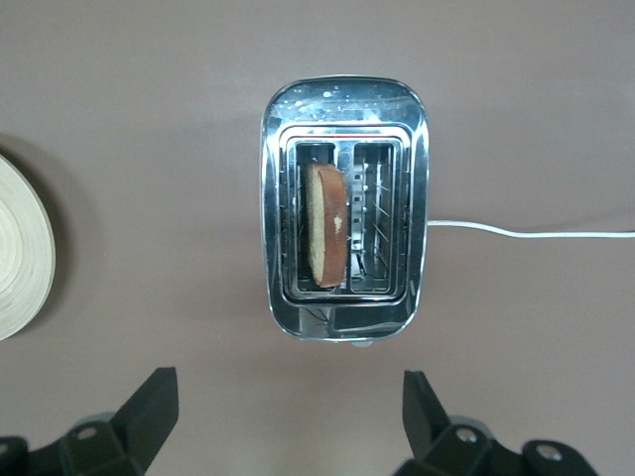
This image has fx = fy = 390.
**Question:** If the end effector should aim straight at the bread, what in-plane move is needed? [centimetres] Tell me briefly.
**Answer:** Shift it 1.8 cm to the right and 6.6 cm up.

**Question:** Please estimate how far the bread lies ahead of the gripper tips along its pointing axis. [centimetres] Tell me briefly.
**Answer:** That'd be 14.3 cm.

